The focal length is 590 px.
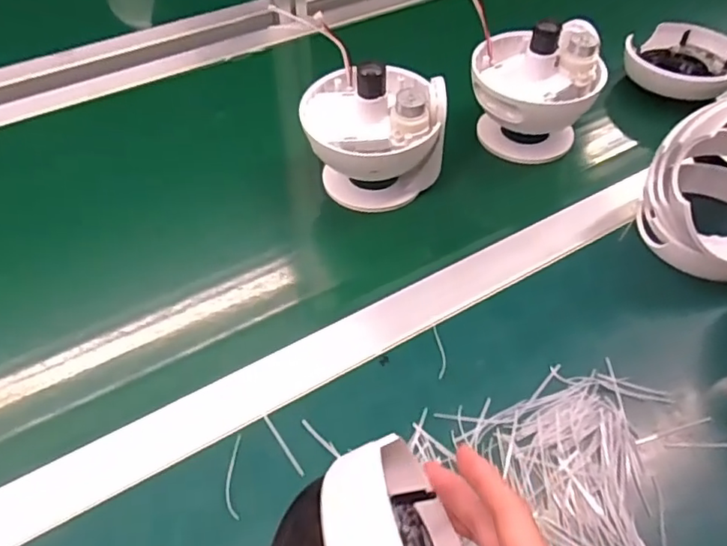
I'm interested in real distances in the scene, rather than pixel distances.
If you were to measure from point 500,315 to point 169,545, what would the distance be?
0.867 feet

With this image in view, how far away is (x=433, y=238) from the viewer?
0.608 m

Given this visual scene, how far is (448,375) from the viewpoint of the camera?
40.0 cm

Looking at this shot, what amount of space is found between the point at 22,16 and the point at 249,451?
1054 mm

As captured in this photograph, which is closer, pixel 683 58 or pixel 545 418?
pixel 545 418

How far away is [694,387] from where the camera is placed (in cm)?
39.7

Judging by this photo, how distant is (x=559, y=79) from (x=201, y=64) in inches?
17.29

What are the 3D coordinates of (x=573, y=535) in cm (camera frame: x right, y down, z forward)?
(11.8, 14.7, 33.0)

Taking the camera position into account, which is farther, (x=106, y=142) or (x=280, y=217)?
(x=280, y=217)

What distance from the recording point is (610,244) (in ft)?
1.579

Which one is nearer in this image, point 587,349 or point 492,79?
point 587,349

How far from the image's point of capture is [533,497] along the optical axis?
13.54 inches

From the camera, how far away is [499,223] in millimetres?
609

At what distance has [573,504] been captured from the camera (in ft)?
1.118

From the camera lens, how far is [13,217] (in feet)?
2.287

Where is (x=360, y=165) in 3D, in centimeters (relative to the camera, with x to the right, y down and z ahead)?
(-0.2, -8.7, 47.2)

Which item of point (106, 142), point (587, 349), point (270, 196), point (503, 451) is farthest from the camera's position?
point (270, 196)

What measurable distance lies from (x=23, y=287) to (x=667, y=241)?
2.347 feet

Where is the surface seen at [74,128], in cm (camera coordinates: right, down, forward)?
(-35.0, -17.5, 71.1)

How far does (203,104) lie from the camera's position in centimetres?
77.9

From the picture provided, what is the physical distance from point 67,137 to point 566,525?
678mm

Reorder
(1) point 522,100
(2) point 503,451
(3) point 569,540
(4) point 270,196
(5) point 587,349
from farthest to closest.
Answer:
(4) point 270,196, (1) point 522,100, (5) point 587,349, (2) point 503,451, (3) point 569,540

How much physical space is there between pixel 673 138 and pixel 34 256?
703mm
